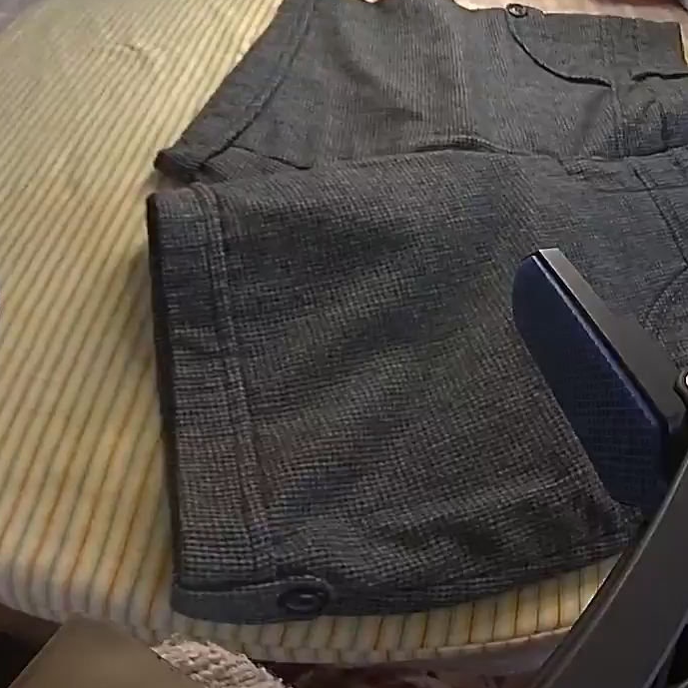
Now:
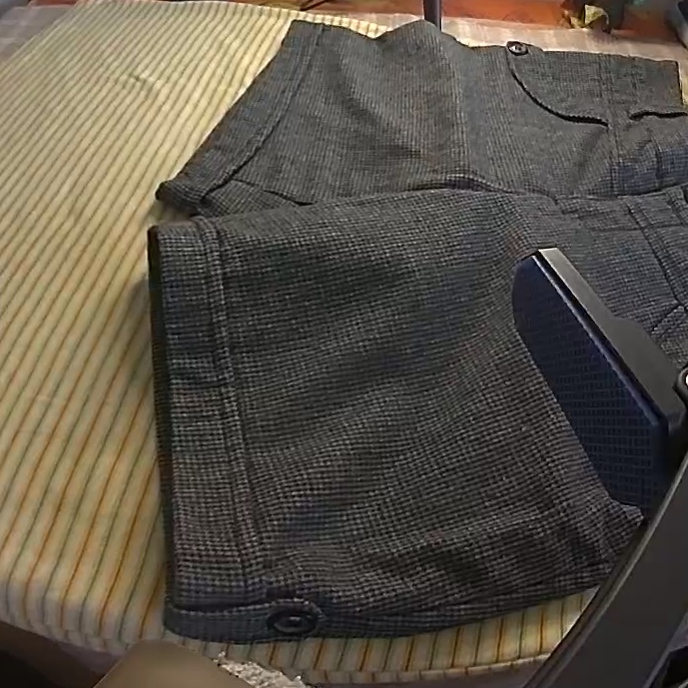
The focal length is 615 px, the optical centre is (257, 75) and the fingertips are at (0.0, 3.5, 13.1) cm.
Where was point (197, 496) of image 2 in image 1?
[202, 471]
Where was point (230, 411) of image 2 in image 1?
[234, 382]
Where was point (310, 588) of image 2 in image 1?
[320, 564]
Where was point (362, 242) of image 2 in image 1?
[365, 205]
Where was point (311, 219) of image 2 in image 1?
[312, 183]
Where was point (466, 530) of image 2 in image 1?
[480, 500]
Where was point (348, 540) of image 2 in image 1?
[358, 513]
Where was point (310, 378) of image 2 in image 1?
[314, 346]
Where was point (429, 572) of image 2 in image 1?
[443, 545]
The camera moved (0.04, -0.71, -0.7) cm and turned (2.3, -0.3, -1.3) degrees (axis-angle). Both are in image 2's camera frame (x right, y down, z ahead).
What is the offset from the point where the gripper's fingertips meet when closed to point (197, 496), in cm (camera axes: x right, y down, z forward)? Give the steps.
Match in image 1: (202, 471)
Lens distortion: too large to triangulate
Depth ≈ 20.3 cm
Right of the camera ≈ -2.4 cm
Down from the camera ≈ 16.9 cm
Offset = (right, down, depth) - fingertips = (-2.4, 16.9, 20.3) - (0.0, 3.5, 13.1) = (-2.4, 13.4, 7.2) cm
Would the fingertips close on that exact spot? no
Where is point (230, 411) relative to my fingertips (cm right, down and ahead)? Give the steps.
Match in image 1: (234, 382)
Lens distortion: too large to triangulate
Depth ≈ 24.6 cm
Right of the camera ≈ -1.2 cm
Down from the camera ≈ 15.1 cm
Offset = (right, down, depth) - fingertips = (-1.2, 15.1, 24.6) - (0.0, 3.5, 13.1) = (-1.2, 11.6, 11.5) cm
Would the fingertips close on that exact spot? no
